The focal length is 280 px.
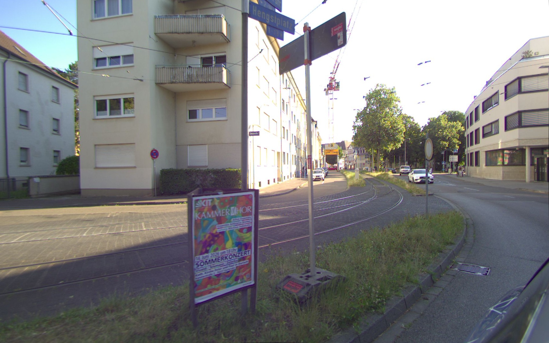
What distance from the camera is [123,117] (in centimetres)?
1756

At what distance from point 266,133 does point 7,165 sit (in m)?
19.7

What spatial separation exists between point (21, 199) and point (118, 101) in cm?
773

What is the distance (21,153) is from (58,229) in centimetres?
2013

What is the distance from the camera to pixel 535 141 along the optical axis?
25322 millimetres

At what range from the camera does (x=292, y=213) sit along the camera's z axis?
10.5 meters

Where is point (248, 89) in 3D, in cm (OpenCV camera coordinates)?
(-21, -71, 265)

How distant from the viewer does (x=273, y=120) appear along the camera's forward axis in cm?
2832

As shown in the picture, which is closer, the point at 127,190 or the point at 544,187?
the point at 127,190

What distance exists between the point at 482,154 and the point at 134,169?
4134cm

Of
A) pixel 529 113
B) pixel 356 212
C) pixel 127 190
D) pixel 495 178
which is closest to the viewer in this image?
pixel 356 212

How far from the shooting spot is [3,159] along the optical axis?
20.8 m

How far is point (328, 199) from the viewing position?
14852 mm

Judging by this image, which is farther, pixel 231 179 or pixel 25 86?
pixel 25 86

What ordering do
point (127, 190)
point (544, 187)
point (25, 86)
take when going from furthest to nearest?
1. point (25, 86)
2. point (544, 187)
3. point (127, 190)

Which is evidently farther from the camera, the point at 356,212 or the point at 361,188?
the point at 361,188

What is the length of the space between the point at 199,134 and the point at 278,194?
6.78 m

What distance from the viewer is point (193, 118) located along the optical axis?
1978 centimetres

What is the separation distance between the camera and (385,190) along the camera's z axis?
19.4 meters

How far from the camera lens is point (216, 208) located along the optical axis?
12.1 metres

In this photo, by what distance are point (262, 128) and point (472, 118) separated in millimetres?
38704

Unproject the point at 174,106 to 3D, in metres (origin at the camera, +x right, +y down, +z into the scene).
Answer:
(-6.74, -4.13, 19.80)

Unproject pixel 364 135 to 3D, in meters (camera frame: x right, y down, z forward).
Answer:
(17.65, -5.90, 53.62)
